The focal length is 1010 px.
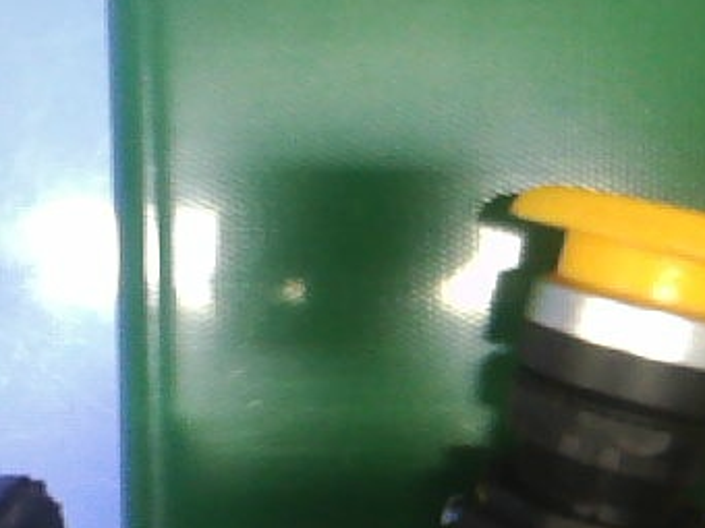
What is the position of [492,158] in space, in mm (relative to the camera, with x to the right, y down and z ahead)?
(21, -16, 154)

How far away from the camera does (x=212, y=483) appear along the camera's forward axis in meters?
0.157

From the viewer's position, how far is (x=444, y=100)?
0.154m

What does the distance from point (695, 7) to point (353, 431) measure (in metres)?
0.082

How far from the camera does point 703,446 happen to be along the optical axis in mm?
124

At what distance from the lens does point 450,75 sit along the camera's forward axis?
15.4 centimetres

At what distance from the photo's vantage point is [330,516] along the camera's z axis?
0.156 meters

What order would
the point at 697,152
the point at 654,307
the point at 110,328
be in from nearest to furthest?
the point at 654,307, the point at 697,152, the point at 110,328

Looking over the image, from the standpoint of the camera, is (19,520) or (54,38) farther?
(54,38)

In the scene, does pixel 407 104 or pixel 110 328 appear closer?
pixel 407 104

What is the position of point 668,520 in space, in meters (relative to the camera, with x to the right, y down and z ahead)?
(0.040, 0.032, 0.125)

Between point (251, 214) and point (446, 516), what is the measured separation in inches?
2.11

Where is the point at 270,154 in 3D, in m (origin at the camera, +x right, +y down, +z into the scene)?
(-0.012, -0.017, 0.155)

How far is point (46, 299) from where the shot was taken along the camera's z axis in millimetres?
223

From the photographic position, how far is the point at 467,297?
15.5 cm

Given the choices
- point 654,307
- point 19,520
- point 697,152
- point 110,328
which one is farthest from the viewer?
point 110,328

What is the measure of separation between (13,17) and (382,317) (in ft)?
0.390

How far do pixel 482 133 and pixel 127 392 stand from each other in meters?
0.069

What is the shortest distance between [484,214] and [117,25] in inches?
2.47

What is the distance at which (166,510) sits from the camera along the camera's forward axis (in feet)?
0.517

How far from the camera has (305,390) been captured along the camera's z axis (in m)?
0.156

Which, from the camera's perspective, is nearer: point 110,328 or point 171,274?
point 171,274
